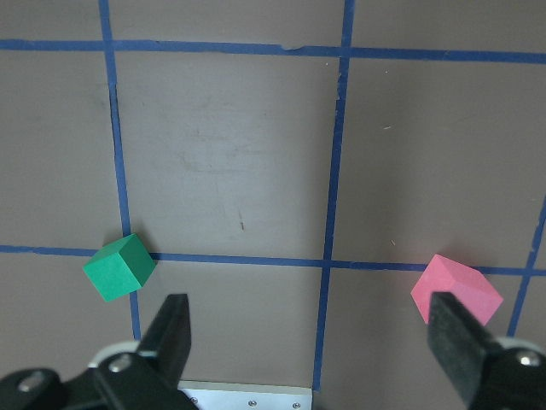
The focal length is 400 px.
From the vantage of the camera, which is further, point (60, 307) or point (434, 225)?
point (60, 307)

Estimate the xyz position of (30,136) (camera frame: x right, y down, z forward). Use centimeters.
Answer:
(-27.7, -7.5, 44.1)

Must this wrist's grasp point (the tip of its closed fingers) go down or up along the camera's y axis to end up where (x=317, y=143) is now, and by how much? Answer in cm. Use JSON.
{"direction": "up", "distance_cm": 10.3}

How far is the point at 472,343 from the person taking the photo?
11.1cm

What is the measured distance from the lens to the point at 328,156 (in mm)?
437

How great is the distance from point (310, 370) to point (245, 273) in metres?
0.168

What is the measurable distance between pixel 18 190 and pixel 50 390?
0.454 metres

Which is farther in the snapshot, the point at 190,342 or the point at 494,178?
the point at 494,178

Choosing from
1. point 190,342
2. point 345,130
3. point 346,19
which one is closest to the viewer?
point 190,342

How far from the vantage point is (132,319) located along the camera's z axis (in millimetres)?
520

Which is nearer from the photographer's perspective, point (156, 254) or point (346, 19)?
point (346, 19)

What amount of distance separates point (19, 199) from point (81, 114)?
0.441ft

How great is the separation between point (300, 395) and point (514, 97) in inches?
17.49

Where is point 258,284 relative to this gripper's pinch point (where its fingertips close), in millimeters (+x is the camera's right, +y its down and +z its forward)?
(-38, 61, 336)

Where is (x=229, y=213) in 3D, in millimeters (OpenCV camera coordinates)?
(-59, 11, 464)

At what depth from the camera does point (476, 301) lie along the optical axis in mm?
419

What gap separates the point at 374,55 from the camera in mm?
399

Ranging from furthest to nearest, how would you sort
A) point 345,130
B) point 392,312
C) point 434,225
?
point 392,312
point 434,225
point 345,130

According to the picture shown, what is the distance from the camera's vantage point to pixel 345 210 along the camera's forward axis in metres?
0.458

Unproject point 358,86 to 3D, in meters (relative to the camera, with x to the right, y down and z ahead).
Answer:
(0.081, -0.120, 0.410)

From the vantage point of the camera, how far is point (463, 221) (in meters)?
0.456

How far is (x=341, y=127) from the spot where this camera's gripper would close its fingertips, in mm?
297

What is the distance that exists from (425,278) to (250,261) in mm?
209

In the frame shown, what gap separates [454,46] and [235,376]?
0.480m

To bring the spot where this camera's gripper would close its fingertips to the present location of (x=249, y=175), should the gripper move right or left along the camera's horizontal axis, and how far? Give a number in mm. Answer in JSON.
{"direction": "left", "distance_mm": 46}

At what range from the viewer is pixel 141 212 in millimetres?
468

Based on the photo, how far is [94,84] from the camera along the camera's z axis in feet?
1.376
